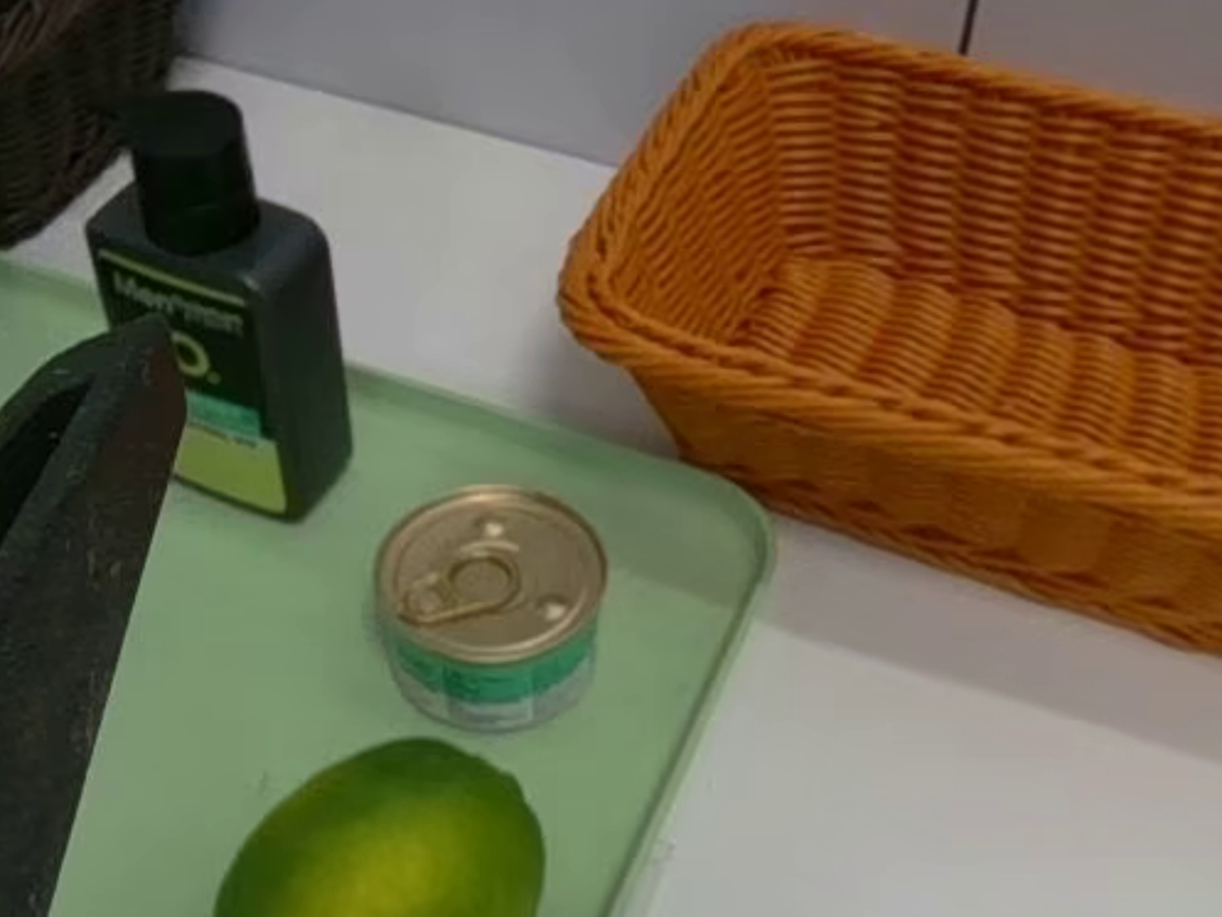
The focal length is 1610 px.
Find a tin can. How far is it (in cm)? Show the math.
Location: (490, 564)
Edge pixels: (490, 488), (490, 731)
Span in pixels = 731 - 488 = 243 px
Real span ~ 7.0 cm
Depth = focal length * real span / span in pixels = 1610 * 7.0 / 243 = 46.4 cm
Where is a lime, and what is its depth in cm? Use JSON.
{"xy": [379, 888], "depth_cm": 35.2}
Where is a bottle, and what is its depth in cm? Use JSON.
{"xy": [205, 249], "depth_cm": 43.3}
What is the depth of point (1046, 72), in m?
0.569
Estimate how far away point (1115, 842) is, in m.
0.447
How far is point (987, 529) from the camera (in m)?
0.486
